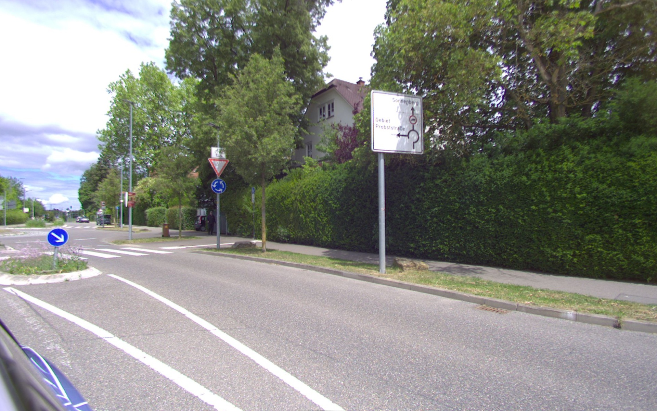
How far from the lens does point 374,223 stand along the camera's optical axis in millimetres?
13187

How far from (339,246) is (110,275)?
886 cm

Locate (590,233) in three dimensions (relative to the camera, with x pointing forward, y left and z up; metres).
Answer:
(8.13, -6.37, -0.66)

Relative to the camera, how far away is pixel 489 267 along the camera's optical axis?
32.2 ft

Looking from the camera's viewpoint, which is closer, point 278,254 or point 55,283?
point 55,283

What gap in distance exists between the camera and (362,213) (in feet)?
45.0

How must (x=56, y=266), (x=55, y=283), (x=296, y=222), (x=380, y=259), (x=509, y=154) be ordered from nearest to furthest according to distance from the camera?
(x=55, y=283)
(x=56, y=266)
(x=509, y=154)
(x=380, y=259)
(x=296, y=222)

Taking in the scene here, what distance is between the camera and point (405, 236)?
12.2 meters

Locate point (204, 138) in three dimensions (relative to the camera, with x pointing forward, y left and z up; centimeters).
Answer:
(2269, 793, 426)

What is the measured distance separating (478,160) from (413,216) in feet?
8.86

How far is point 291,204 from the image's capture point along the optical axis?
58.9ft

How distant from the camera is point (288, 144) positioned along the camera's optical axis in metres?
12.4

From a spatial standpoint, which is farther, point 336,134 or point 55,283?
point 336,134

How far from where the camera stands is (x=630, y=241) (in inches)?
298

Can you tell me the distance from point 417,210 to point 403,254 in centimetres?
169

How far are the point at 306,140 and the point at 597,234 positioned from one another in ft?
73.2

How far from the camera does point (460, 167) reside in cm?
1089

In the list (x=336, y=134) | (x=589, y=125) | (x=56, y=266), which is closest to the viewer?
(x=56, y=266)

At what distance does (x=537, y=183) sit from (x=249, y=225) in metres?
16.7

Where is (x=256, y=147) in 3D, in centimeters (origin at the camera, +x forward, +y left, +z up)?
(1273, 249, 205)

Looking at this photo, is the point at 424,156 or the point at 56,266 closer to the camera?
the point at 56,266

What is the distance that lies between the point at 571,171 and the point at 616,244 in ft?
6.15

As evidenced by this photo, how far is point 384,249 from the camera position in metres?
12.8
